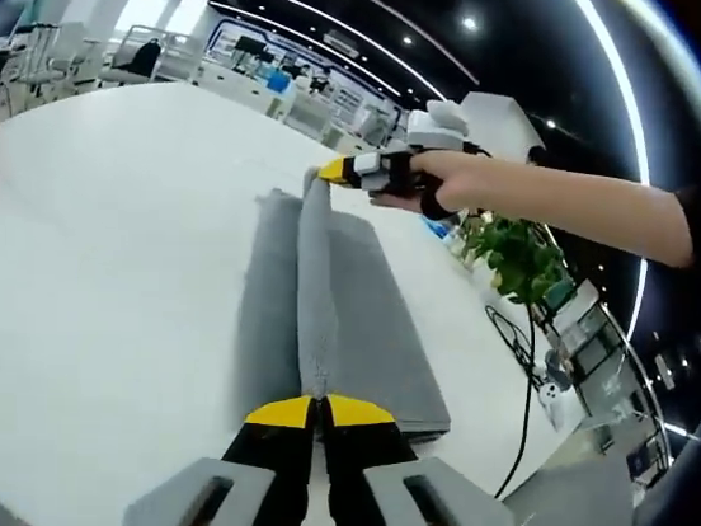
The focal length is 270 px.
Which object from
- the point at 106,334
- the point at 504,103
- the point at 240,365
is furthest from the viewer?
the point at 504,103

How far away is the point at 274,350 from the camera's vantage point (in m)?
0.186

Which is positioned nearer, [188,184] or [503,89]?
[188,184]

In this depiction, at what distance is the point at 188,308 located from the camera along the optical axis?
16.3cm

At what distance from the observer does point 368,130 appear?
10.854 feet

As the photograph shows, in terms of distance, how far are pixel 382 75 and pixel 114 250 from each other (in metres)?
6.704

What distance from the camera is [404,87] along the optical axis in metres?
5.270

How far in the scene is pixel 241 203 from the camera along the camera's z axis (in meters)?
0.312

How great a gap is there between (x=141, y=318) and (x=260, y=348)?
8.8 cm

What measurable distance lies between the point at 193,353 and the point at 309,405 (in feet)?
0.311

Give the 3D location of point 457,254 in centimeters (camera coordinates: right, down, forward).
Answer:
(38.7, -3.2, 91.6)

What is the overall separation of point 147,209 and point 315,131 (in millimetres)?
2658

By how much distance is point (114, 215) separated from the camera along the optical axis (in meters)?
0.166

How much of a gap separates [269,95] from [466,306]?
2571 mm

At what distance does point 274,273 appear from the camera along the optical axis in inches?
9.88

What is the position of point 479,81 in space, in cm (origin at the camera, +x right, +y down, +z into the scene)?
(206.8, -283.1, 313.9)

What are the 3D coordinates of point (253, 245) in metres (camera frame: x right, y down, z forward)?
(-0.099, -0.018, 0.264)

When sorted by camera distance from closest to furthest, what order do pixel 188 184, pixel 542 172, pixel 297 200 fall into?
pixel 542 172
pixel 188 184
pixel 297 200

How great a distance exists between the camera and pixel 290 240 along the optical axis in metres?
0.313

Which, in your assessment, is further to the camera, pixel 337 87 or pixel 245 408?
pixel 337 87

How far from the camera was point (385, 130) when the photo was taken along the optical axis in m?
3.353

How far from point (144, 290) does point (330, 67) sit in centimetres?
677.6

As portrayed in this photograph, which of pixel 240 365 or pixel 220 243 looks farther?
pixel 220 243
